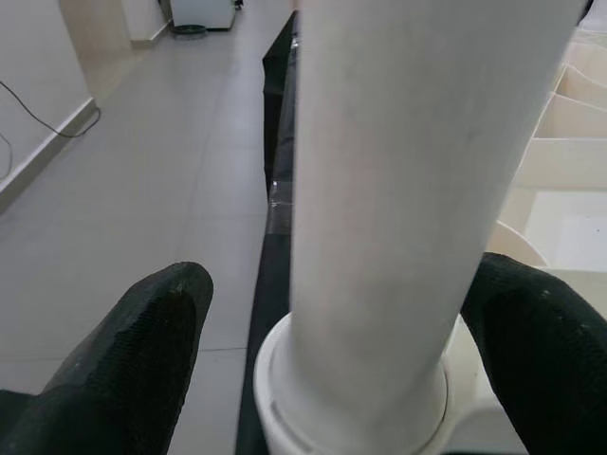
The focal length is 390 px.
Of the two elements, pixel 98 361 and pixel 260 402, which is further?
pixel 260 402

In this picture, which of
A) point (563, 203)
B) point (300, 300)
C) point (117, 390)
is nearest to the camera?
point (117, 390)

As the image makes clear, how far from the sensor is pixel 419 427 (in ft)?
0.325

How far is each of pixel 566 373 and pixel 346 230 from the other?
4.2cm

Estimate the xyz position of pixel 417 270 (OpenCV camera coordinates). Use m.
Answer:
(0.017, 0.007, 0.066)

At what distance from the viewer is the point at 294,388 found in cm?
10.2

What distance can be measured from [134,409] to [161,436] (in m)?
0.011

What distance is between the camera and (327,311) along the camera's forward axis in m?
0.077

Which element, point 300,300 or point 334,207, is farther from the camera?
point 300,300

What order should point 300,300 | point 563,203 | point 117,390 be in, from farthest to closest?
point 563,203, point 300,300, point 117,390

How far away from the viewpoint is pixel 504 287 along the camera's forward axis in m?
0.078

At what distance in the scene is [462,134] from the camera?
0.182 feet

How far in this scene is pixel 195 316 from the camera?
8.7 centimetres

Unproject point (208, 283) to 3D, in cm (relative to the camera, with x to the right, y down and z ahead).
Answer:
(-2.7, 1.4, 9.9)

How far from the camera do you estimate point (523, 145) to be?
0.065 metres

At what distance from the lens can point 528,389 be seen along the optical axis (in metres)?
0.071

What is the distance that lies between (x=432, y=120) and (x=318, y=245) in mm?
28

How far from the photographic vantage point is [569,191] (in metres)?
0.258

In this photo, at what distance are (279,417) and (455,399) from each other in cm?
5.0

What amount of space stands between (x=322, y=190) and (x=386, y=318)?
0.092ft

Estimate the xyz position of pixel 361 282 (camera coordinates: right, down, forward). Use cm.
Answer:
(0.8, 0.9, 6.7)

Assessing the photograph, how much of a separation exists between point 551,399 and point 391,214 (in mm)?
42
